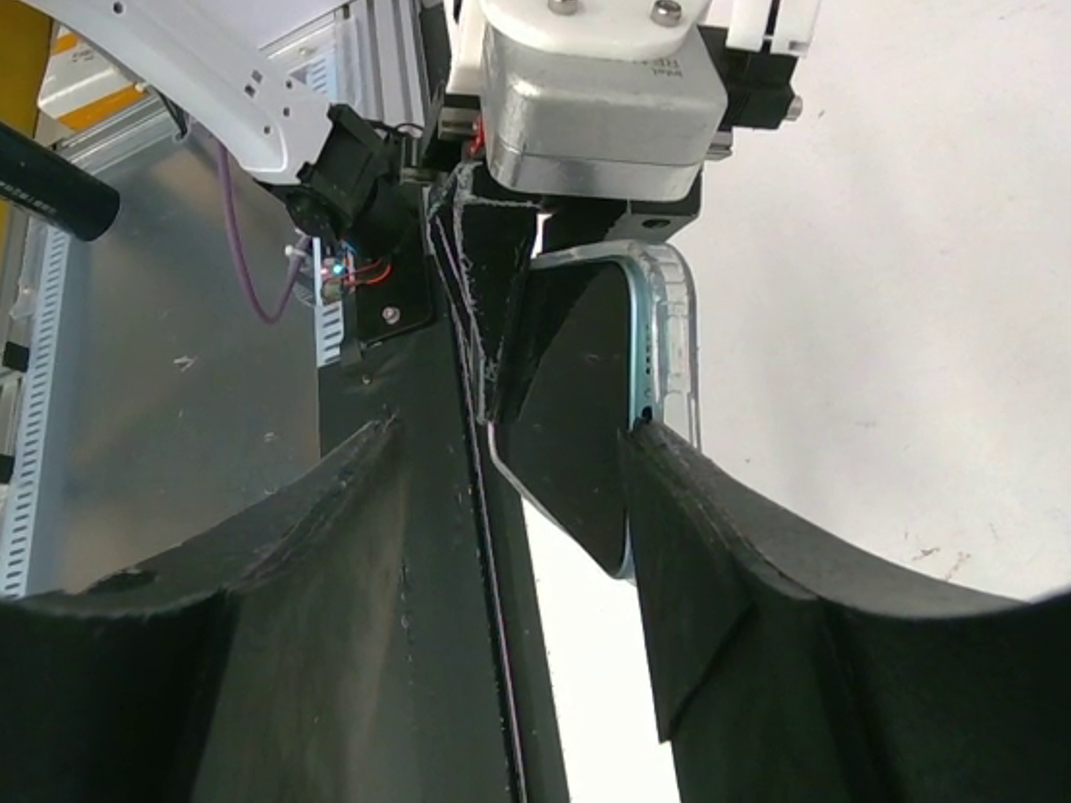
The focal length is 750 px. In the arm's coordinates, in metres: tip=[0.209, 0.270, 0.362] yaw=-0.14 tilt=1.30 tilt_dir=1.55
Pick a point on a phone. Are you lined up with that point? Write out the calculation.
Phone: at (604, 354)
Where the gripper would land if it went straight down: (590, 479)
Error right in the image ≈ 0.012 m
Error up in the image ≈ 0.023 m
Image right, in the arm's axes = (cos(yaw), sin(yaw)) = (cos(-0.14), sin(-0.14)) = (0.990, -0.140)
Image up, in the arm's axes = (-sin(yaw), cos(yaw)) = (0.140, 0.990)
Move = error right × image right + error up × image up = 0.012 × (0.990, -0.140) + 0.023 × (0.140, 0.990) = (0.015, 0.021) m
Target = tip + move = (0.209, 0.270) + (0.015, 0.021) = (0.224, 0.291) m
Length of the move = √(0.015² + 0.021²) = 0.026 m
Lined up (within 0.02 m)? 0.026 ≥ 0.02, so no
